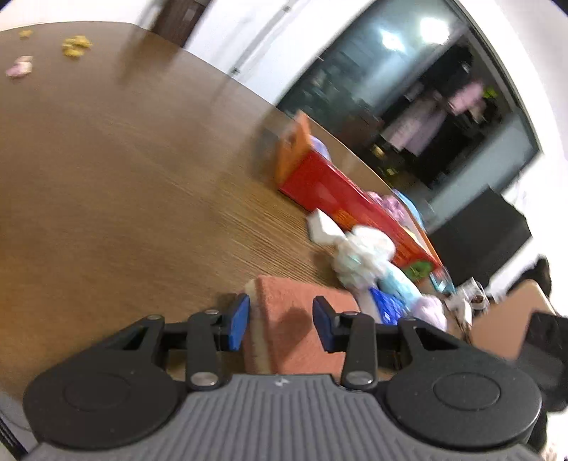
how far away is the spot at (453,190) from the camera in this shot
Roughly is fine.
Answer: 222 centimetres
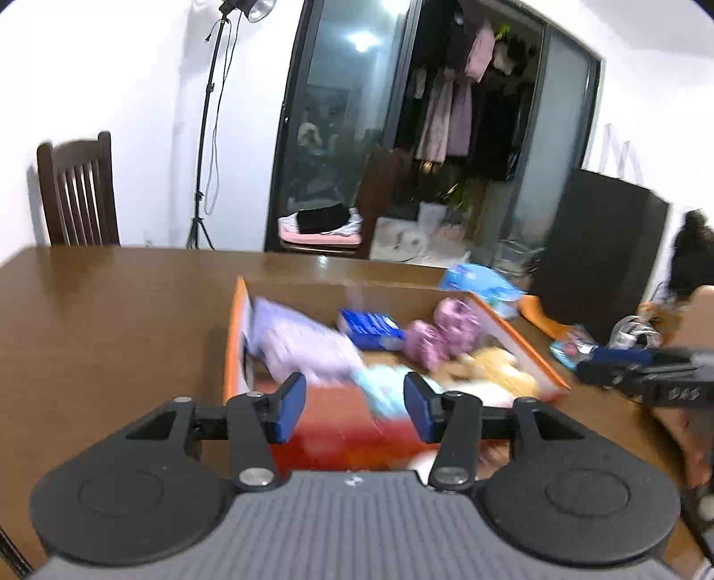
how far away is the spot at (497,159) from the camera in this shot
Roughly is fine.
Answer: 296 centimetres
